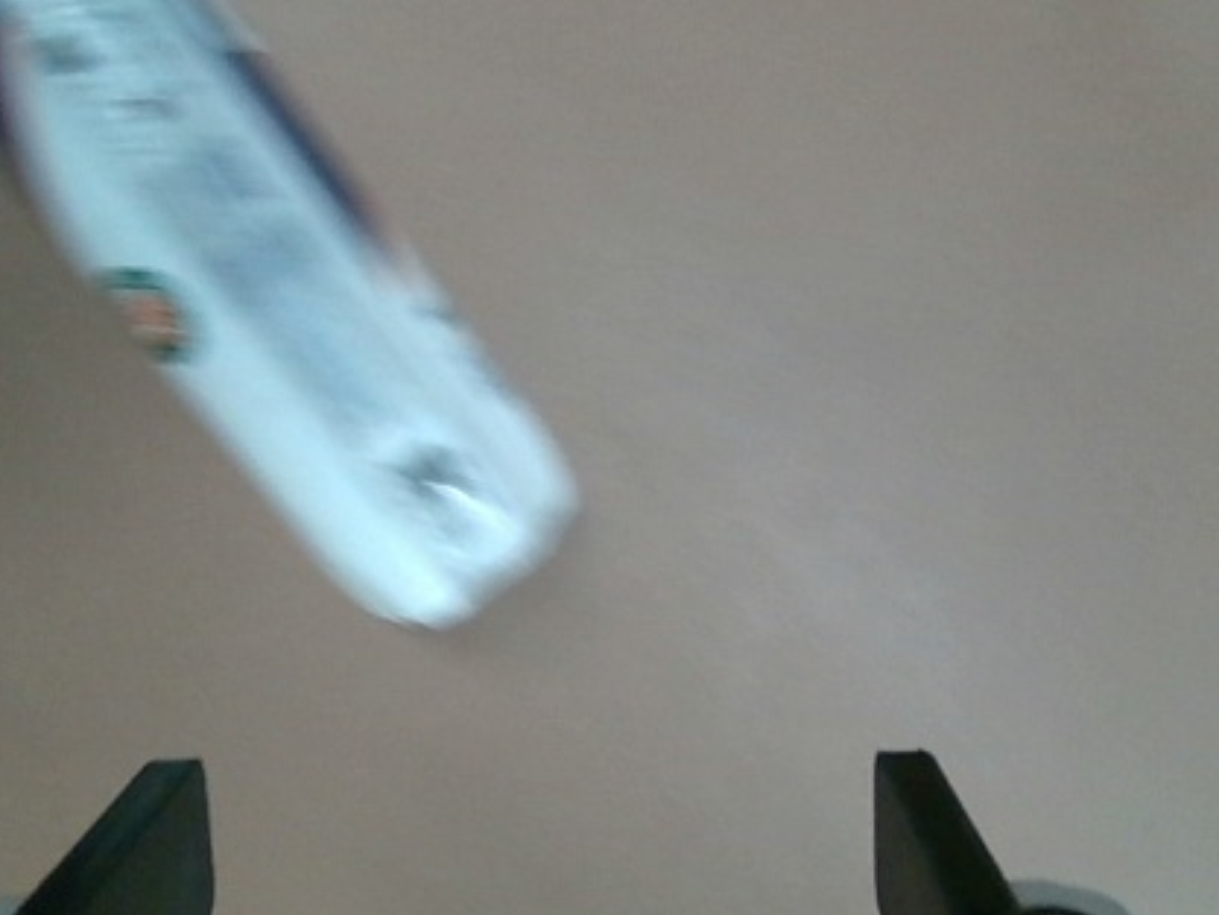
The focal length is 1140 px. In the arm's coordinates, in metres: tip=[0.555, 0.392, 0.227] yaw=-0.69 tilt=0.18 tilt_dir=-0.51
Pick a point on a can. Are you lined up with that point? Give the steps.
Can: at (232, 252)
Spot straight below the gripper: (474, 530)
Gap right in the image ≈ -0.061 m
Gap up in the image ≈ 0.077 m
Image right, in the arm's axes = (cos(yaw), sin(yaw)) = (cos(-0.69), sin(-0.69)) = (0.771, -0.637)
Image up, in the arm's axes = (-sin(yaw), cos(yaw)) = (0.637, 0.771)
Move = gap right × image right + gap up × image up = -0.061 × (0.771, -0.637) + 0.077 × (0.637, 0.771) = (0.002, 0.098) m
Goal = tip + move = (0.555, 0.392) + (0.002, 0.098) = (0.557, 0.490) m
Distance to move = √(0.002² + 0.098²) = 0.098 m
Lined up (within 0.02 m)? 0.098 ≥ 0.02, so no
